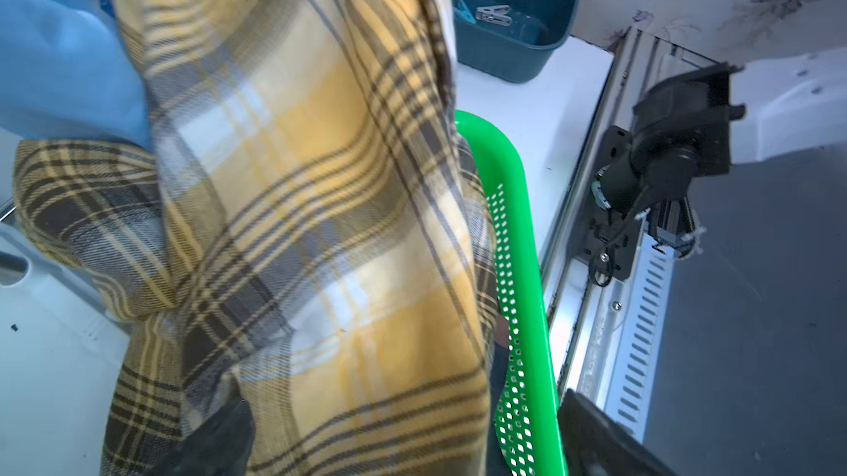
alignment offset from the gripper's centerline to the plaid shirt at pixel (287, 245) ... Left by 5 cm / up by 2 cm
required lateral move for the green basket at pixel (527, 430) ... Right
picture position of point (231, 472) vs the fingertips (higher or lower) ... Lower
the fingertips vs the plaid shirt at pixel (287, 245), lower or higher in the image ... Lower
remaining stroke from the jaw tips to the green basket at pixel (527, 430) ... 8 cm
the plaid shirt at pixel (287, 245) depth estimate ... 13 cm
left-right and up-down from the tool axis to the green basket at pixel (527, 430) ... Right by 8 cm / down by 13 cm
